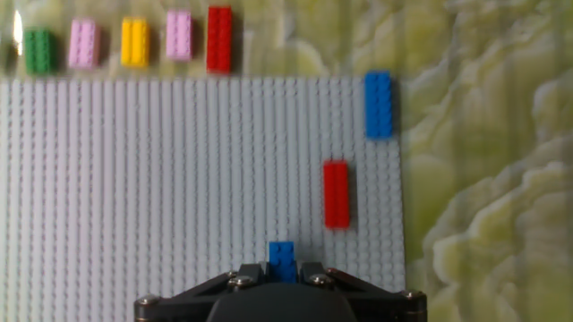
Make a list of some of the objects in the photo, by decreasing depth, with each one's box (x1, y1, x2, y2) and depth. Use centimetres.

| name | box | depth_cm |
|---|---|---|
| red toy brick | [206, 6, 232, 73] | 28.3 |
| pink toy brick | [167, 11, 192, 61] | 28.2 |
| gray lego baseplate | [0, 77, 405, 322] | 28.0 |
| pink toy brick | [69, 19, 100, 69] | 28.0 |
| yellow toy brick | [121, 17, 150, 67] | 27.9 |
| green toy brick | [24, 29, 56, 75] | 27.6 |
| red toy brick | [323, 160, 349, 229] | 27.5 |

